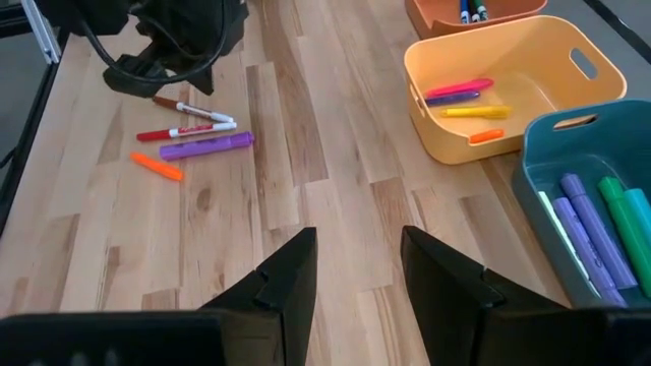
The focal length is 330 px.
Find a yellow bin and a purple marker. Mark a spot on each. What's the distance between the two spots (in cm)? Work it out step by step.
Yellow bin: at (552, 72), depth ≈ 41.0 cm
Purple marker: at (240, 140), depth ≈ 42.5 cm
Gap in the image plane ≈ 40.3 cm
Depth gap = 42.5 - 41.0 = 1.5 cm
Straight-line distance = √(gap in the image plane² + depth gap²) = √(40.3² + 1.5²) = 40.3 cm
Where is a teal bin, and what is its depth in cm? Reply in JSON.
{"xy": [595, 147], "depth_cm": 36.4}
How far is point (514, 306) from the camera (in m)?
0.058
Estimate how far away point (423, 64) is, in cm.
40.8
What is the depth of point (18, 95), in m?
0.524
